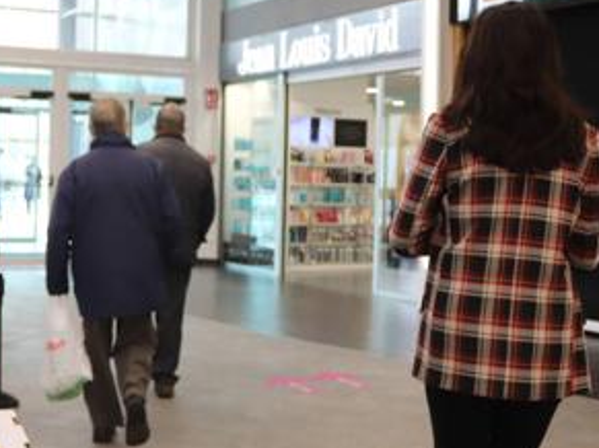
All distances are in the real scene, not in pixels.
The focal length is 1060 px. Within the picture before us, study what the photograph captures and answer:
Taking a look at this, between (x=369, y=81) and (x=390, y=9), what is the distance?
2991mm

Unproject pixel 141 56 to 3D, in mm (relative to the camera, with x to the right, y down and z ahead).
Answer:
(-2003, -2121, 13258)

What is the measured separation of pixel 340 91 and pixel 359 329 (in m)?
5.49

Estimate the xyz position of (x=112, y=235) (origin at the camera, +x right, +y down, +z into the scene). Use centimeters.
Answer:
(-76, 5, 429)

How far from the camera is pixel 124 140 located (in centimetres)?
446

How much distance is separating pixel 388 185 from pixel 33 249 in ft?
15.9

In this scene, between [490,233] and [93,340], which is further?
[93,340]

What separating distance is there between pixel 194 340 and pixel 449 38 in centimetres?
362

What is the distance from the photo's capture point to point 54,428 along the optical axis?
4698mm

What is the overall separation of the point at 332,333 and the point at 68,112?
6407 mm

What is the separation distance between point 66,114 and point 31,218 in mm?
1394

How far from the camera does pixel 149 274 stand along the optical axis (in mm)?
4367

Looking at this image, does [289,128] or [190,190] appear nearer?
[190,190]

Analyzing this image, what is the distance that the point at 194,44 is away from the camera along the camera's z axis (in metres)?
13.6

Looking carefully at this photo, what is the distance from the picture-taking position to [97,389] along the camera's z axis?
444 centimetres

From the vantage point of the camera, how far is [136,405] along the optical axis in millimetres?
4423

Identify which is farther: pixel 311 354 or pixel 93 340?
pixel 311 354

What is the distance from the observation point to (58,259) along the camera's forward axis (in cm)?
420

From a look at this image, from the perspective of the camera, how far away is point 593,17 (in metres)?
7.99

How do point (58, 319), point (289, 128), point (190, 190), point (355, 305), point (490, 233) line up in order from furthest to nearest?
1. point (289, 128)
2. point (355, 305)
3. point (190, 190)
4. point (58, 319)
5. point (490, 233)

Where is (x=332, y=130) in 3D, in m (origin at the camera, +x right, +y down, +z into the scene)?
(0.40, -1.15, 13.02)

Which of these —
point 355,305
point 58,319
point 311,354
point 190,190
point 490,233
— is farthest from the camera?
point 355,305

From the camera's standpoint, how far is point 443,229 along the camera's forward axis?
2.26 meters
